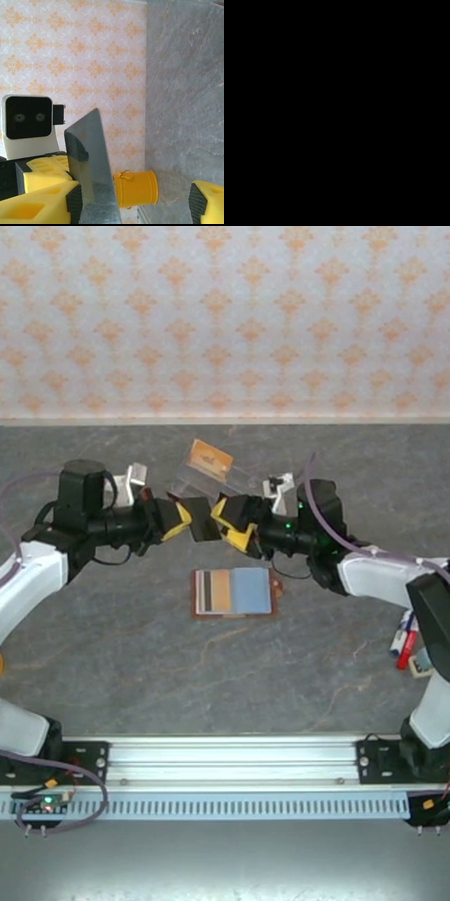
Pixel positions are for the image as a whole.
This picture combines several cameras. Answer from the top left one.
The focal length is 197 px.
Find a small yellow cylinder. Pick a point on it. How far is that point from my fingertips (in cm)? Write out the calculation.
Where the fingertips would meet: pixel (135, 189), depth: about 9.3 cm
Small yellow cylinder: pixel (148, 188), depth: about 52.7 cm
Forward = object depth - fingertip depth = 52.7 - 9.3 = 43.4 cm
Right of the fingertips: about 3.5 cm
Down from the fingertips: about 16.2 cm
Straight-line distance = sqrt(forward^2 + right^2 + down^2) = sqrt(43.4^2 + 3.5^2 + 16.2^2) = 46.5 cm
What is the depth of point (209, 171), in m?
0.307
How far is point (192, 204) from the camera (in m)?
0.089
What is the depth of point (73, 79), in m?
0.639
